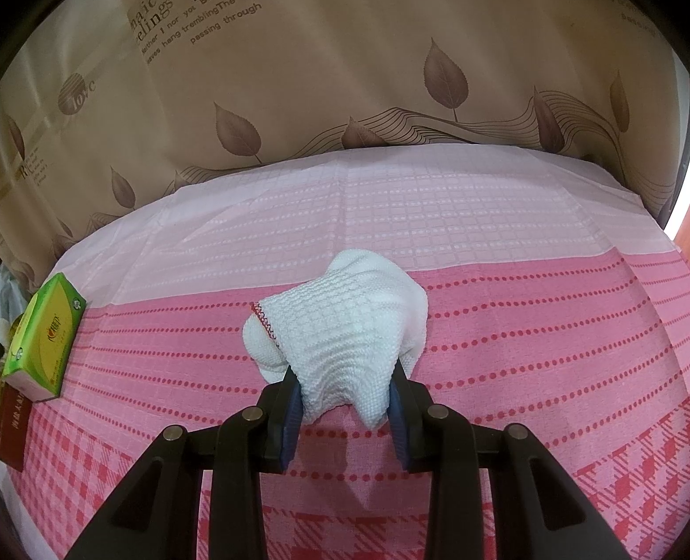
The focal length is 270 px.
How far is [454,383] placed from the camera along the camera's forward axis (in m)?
0.113

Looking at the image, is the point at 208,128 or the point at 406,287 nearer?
the point at 406,287

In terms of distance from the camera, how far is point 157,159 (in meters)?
0.316

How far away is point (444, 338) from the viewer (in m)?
0.131

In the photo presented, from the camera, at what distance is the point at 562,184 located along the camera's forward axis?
210mm

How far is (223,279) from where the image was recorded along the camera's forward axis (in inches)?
7.63

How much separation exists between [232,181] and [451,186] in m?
0.259

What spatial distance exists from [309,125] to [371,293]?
25.2 centimetres

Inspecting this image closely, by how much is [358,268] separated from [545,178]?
0.251m

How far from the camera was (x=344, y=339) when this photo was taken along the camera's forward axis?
10.2cm

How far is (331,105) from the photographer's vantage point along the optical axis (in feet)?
0.813

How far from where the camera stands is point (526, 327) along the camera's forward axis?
0.405ft

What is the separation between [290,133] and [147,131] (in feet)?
0.751

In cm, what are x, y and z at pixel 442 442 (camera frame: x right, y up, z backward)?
(2.6, -4.3, -6.0)

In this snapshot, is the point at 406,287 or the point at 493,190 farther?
the point at 493,190

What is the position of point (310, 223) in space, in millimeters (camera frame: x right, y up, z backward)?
(-28, 46, -218)

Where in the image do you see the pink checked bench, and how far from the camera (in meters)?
(545, 346), 0.113 meters

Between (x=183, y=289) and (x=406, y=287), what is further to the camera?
(x=183, y=289)
